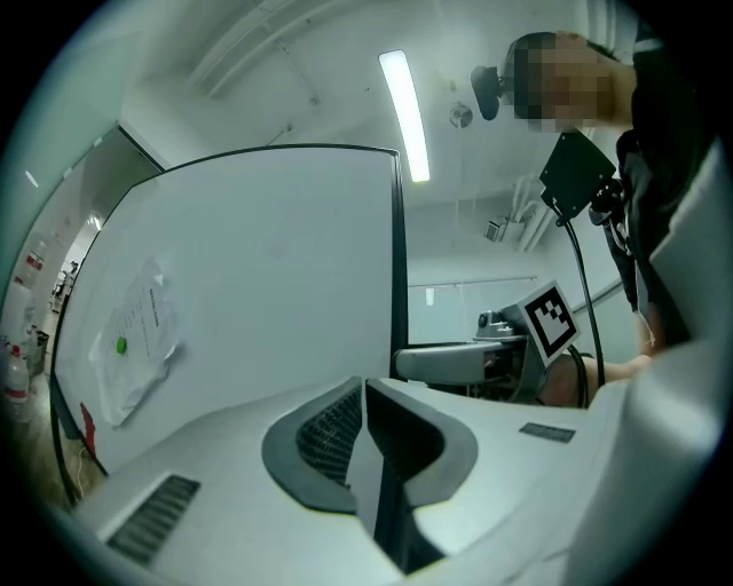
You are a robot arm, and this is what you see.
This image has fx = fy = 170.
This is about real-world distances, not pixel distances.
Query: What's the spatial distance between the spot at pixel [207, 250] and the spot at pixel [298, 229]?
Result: 15.5cm
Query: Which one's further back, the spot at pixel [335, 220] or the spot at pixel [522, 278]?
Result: the spot at pixel [522, 278]
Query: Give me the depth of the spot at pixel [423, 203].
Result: 258.7cm
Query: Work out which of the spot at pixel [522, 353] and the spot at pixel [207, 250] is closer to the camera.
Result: the spot at pixel [522, 353]
